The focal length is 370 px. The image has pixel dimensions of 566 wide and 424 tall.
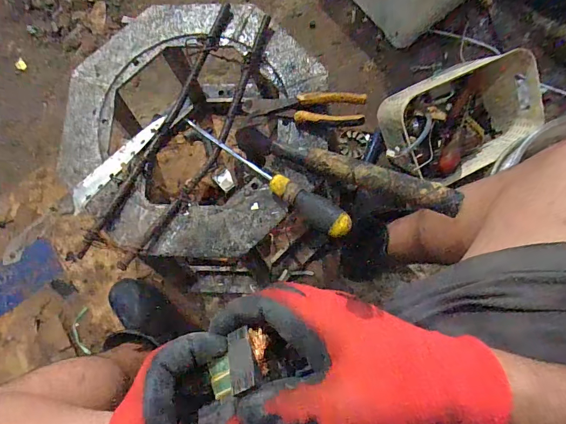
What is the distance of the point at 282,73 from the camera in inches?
21.70

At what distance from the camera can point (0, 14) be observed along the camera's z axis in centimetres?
104.8

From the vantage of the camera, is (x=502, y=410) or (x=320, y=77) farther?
(x=320, y=77)

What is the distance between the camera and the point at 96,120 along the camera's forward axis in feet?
1.802

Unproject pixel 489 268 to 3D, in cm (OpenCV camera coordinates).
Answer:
(23.3, 6.4, 42.9)

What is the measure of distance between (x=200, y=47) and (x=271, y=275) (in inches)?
18.65

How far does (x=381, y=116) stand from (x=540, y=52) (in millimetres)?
461

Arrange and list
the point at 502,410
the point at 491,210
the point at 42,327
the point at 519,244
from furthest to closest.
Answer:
the point at 42,327, the point at 491,210, the point at 519,244, the point at 502,410

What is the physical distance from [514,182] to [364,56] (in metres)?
0.612

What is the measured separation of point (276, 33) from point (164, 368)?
1.638 ft

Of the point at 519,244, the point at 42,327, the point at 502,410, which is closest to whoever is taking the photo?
the point at 502,410

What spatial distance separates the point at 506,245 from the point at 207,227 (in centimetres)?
36.3

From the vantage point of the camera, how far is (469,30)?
2.920 feet

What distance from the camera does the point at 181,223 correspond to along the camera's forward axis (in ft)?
1.676

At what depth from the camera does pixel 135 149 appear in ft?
1.747

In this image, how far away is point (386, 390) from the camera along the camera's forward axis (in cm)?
20.8

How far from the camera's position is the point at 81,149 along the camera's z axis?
537 mm

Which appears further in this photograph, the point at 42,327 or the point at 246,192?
the point at 42,327

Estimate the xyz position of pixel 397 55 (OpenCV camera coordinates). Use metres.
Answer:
(0.282, -0.389, 0.928)

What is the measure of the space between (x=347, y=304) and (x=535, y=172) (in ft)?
1.074

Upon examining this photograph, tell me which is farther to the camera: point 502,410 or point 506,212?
point 506,212

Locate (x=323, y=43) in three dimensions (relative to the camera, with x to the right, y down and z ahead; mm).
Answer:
(104, -435, 957)

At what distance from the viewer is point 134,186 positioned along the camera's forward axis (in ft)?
1.712
